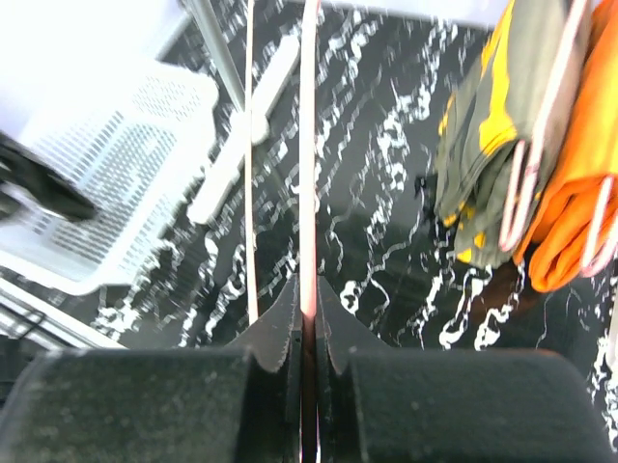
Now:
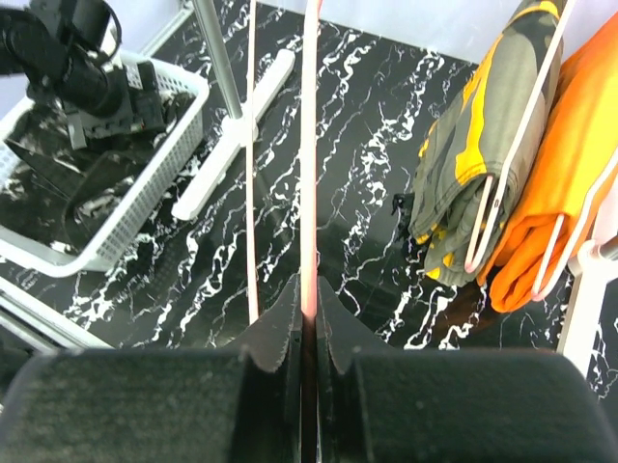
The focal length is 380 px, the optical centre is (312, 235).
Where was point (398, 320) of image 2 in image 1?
[430, 308]
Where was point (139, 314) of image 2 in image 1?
[165, 322]
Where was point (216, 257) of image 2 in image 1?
[237, 257]
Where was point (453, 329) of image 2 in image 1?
[491, 313]
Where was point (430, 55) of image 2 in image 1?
[441, 27]
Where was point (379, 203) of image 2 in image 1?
[401, 187]
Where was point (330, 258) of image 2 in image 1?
[353, 249]
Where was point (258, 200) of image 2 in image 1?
[275, 195]
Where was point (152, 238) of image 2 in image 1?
[171, 244]
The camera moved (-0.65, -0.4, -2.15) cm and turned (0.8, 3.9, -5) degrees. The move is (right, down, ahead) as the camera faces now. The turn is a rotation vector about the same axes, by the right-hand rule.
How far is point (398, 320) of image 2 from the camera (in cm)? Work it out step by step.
Match in image 1: (430, 308)
Lens distortion: small
Without the rotation = (430, 308) rotated by (-0.8, -3.9, 5) degrees = (396, 321)
Disparity in x = 396 - 398 = -2 px, too small to triangulate
Depth ≈ 49.8 cm
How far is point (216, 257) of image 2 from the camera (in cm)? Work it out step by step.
Match in image 1: (237, 257)
Lens distortion: small
Without the rotation = (237, 257) rotated by (-0.8, -3.9, 5) degrees = (208, 255)
Disparity in x = 208 - 216 = -8 px, too small to triangulate
Depth ≈ 55.6 cm
